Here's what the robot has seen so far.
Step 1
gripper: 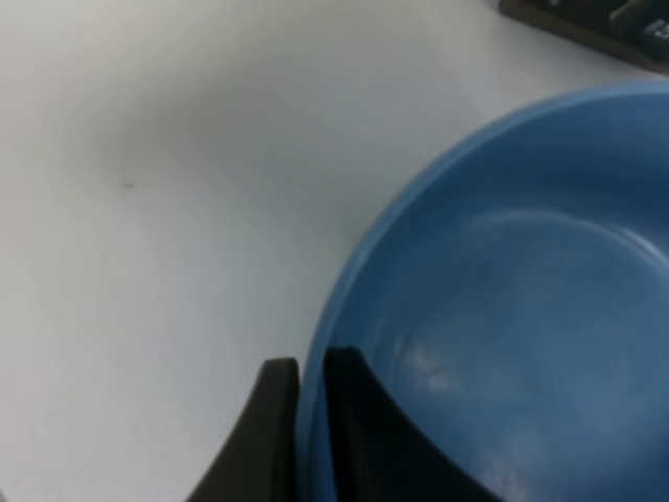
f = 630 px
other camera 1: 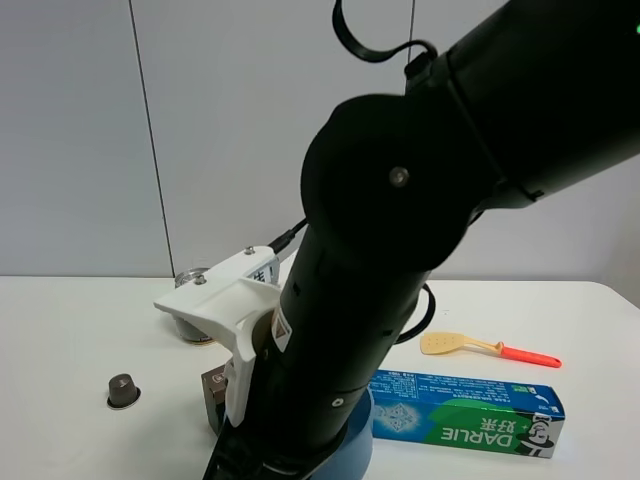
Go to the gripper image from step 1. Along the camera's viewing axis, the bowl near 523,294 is 16 centimeters out.
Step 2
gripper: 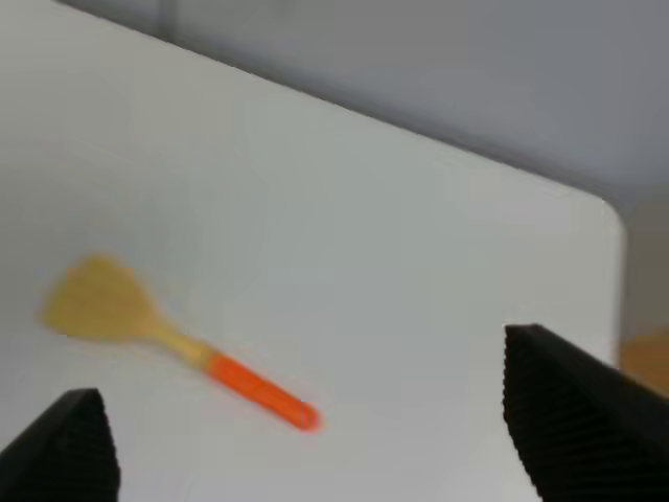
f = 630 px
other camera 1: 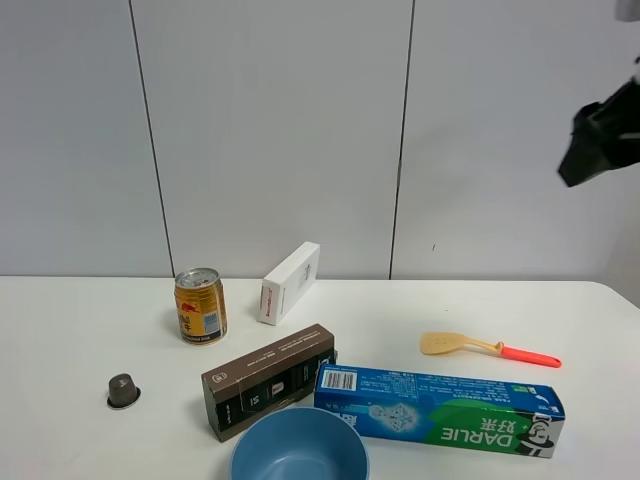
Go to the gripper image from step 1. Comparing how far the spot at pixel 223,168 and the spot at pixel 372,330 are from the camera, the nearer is the spot at pixel 372,330.
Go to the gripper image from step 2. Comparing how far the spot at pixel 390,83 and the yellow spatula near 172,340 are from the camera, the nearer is the yellow spatula near 172,340.
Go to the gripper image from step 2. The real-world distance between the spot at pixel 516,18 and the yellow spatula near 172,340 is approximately 28 centimeters.
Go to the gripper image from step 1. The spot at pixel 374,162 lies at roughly 21 centimeters from the camera.
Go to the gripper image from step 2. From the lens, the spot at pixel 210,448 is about 37 centimeters away.
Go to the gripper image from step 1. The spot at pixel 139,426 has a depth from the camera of 21 centimeters.
